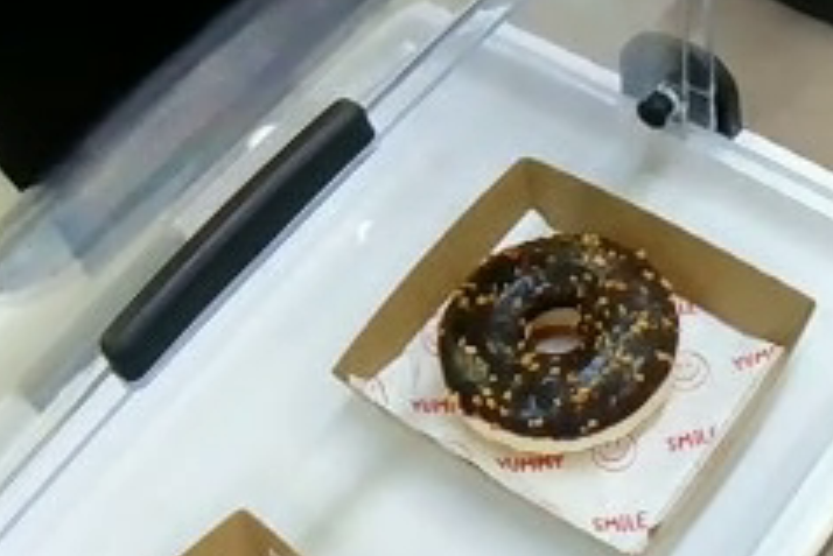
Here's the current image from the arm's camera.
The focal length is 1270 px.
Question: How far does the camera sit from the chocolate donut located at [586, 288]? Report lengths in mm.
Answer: 492 millimetres from the camera.

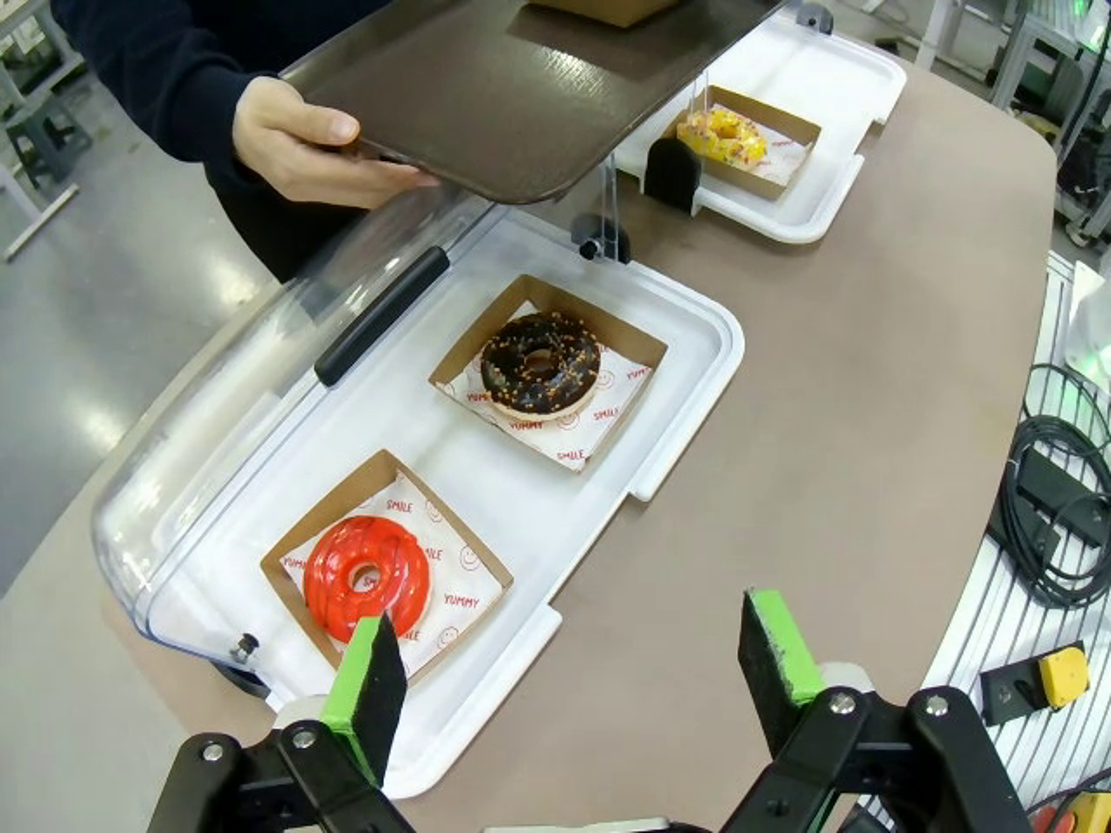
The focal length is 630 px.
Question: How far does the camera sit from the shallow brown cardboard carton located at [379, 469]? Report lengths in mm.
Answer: 455 millimetres from the camera.

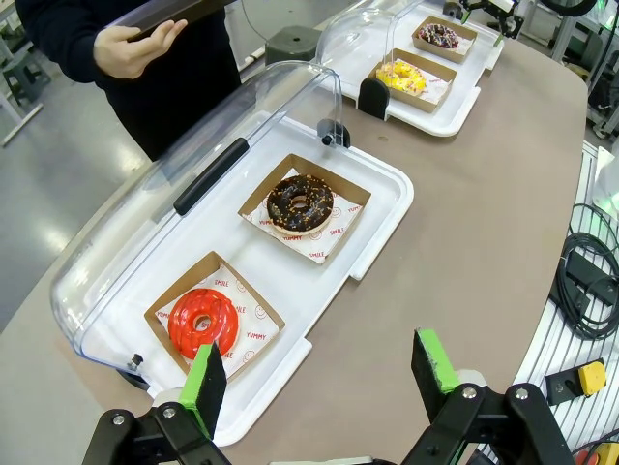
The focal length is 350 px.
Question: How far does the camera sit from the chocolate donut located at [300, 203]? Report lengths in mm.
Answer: 485 millimetres from the camera.

